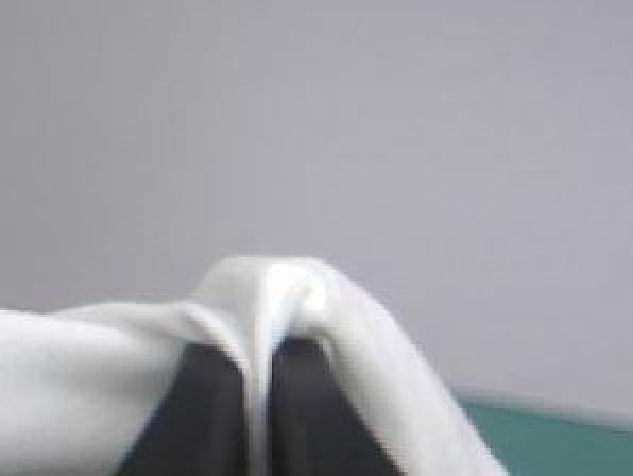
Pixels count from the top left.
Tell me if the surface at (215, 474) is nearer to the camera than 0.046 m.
No.
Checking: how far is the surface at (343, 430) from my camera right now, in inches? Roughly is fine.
Looks like 4 in.
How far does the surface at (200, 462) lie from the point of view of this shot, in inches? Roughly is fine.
About 4 in.
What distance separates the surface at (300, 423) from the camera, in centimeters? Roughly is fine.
Estimated at 10 cm.
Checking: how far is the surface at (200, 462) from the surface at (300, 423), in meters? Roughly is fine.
I get 0.01 m.
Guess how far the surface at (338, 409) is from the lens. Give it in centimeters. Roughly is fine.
That's 10 cm.
